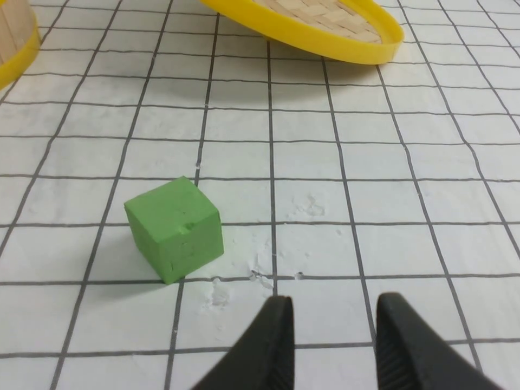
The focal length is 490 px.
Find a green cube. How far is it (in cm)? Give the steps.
Position in the image: (172, 213)
Endpoints: (157, 188), (197, 268)
Size in pixels = sqrt((197 - 157)^2 + (268 - 188)^2) = 89 px
True size: about 4.6 cm
Distance = focal length * true size / size in pixels = 490 * 4.6 / 89 = 25.3 cm
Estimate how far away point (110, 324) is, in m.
0.233
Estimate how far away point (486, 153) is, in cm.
35.1
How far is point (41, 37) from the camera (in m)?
0.426
